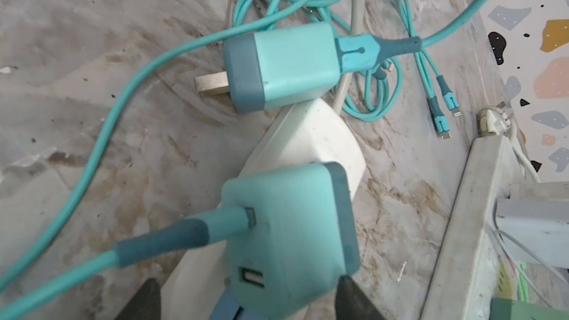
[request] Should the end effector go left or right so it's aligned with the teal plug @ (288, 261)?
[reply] Right
